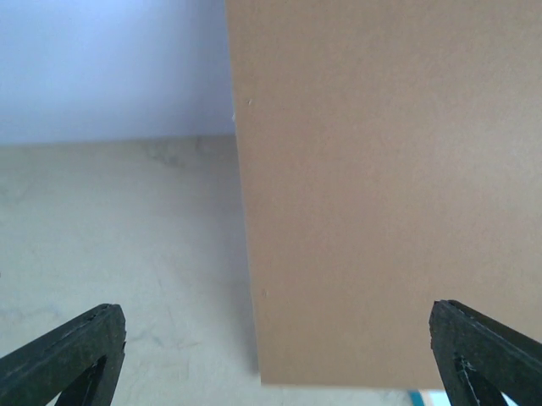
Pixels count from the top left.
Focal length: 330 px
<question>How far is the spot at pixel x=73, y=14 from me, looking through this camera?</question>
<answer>31.1 cm</answer>
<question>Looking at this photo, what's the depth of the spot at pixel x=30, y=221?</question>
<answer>37.3 cm</answer>
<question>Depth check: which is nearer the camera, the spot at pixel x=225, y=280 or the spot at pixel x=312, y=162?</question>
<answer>The spot at pixel x=312, y=162</answer>
